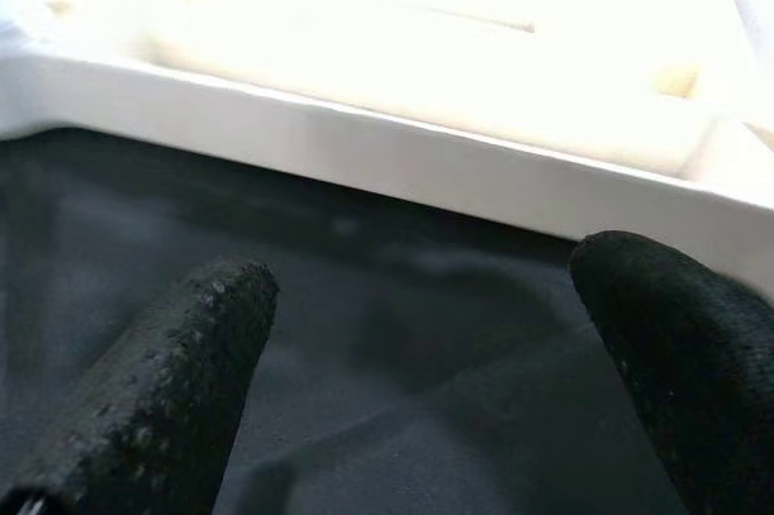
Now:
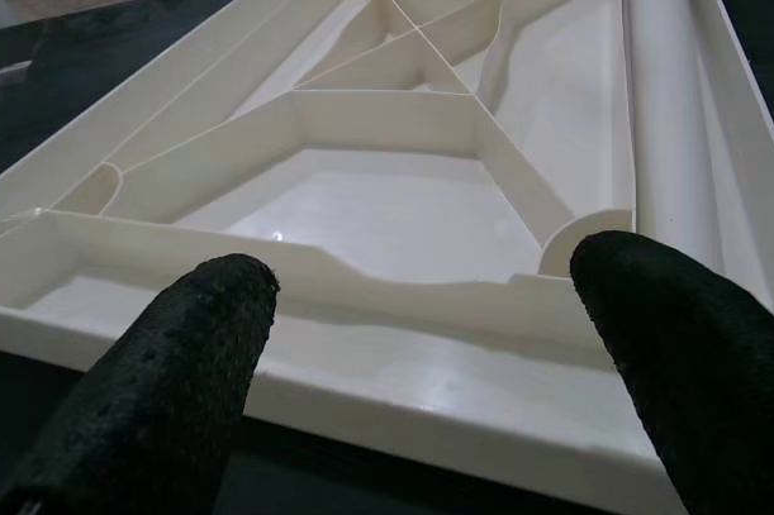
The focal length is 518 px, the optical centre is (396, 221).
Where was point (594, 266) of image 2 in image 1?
on the gripper
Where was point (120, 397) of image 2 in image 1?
on the gripper
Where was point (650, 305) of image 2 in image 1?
on the gripper
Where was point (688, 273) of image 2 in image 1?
on the gripper
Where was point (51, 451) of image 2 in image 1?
on the gripper
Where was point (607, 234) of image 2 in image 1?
on the gripper
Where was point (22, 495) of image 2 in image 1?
on the gripper
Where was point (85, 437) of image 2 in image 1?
on the gripper
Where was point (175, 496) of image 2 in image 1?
on the gripper
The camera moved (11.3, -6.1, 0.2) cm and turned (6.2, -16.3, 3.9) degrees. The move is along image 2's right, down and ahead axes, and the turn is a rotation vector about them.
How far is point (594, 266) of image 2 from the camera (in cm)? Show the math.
In image 1: it moves with the camera, so can't triangulate
Depth ≈ 9.3 cm
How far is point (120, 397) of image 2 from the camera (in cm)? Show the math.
In image 1: it moves with the camera, so can't triangulate
Depth ≈ 5.9 cm
